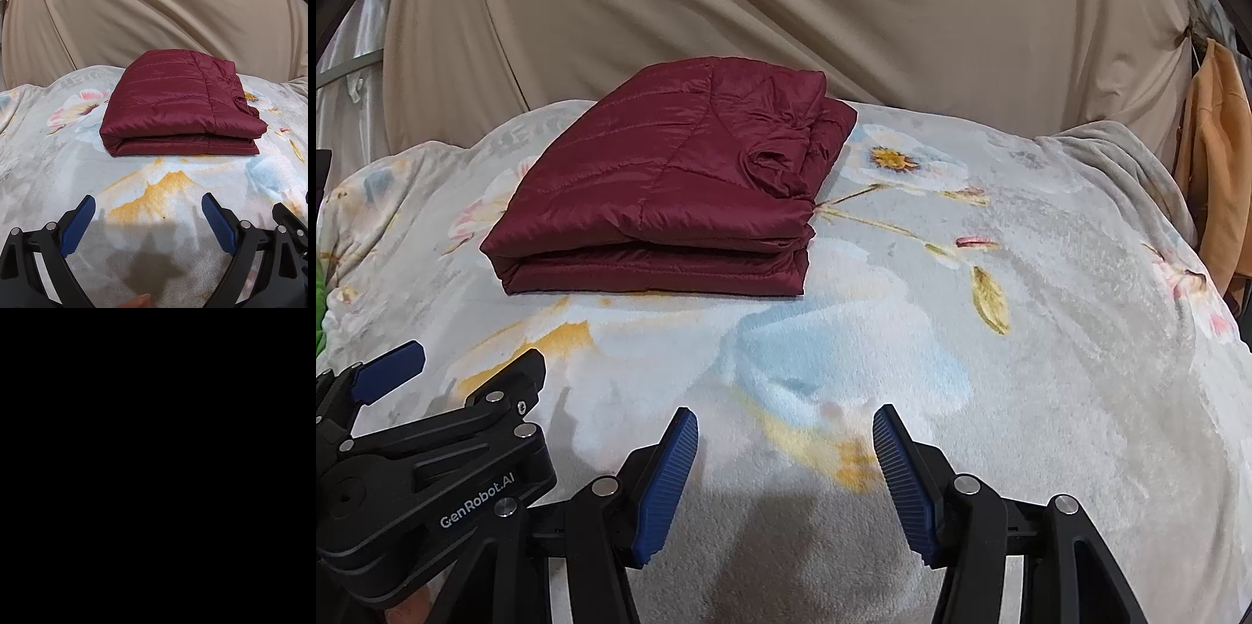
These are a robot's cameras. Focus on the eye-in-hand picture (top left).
What depth does the camera see the folded red jacket at x=179, y=104 at?
0.178 metres
Estimate the real-world distance between the spot at x=139, y=95 and the folded red jacket at x=179, y=104.
0.060 metres
distance camera the flowery blanket at x=30, y=166
0.200 metres
